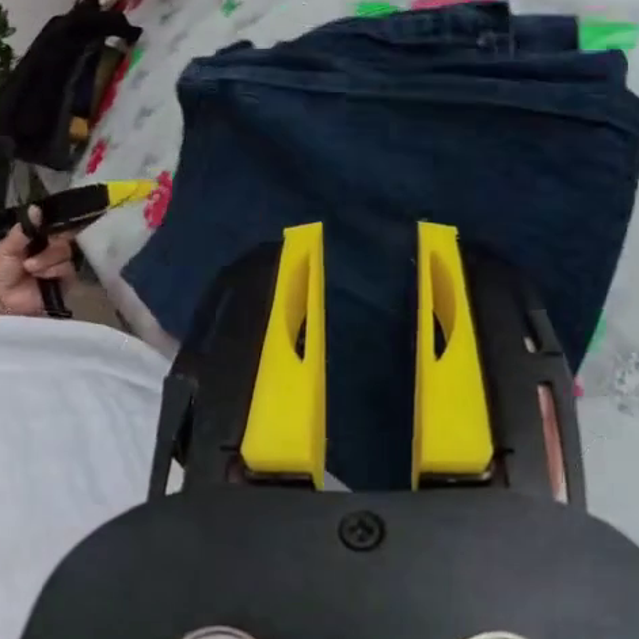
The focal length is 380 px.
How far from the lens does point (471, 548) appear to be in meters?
0.048

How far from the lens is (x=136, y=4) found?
749 millimetres

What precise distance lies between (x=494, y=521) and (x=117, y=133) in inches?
32.12

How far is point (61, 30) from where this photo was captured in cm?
55.7

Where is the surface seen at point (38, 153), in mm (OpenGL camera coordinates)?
(-654, 336, -681)

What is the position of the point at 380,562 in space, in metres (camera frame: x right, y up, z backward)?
(0.008, -0.034, -0.048)

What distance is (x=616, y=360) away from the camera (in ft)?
0.582

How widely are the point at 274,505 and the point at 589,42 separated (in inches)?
12.20

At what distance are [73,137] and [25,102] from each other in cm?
14.3

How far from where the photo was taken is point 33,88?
0.591 metres

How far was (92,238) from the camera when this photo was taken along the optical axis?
66.4 cm

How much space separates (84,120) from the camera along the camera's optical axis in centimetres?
71.0

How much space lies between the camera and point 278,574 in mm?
49

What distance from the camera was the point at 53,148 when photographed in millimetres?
687

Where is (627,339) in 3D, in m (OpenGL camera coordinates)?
(0.172, -0.020, -0.174)

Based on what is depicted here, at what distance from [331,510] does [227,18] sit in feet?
2.059
